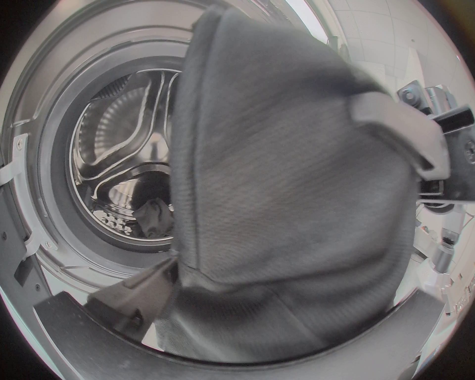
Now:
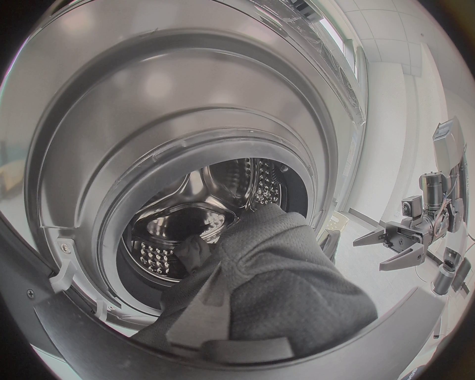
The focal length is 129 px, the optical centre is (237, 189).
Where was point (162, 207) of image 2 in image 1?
[123, 169]
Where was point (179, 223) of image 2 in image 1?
[142, 190]
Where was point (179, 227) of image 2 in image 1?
[142, 195]
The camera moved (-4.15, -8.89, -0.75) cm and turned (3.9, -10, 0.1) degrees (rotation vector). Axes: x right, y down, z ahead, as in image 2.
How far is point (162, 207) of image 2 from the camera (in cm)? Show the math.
Same point in image 1: (123, 169)
Lens distortion: too large to triangulate
Depth: about 36.2 cm
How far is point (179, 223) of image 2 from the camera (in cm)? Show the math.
Same point in image 1: (142, 190)
Lens distortion: too large to triangulate
Depth: about 41.7 cm
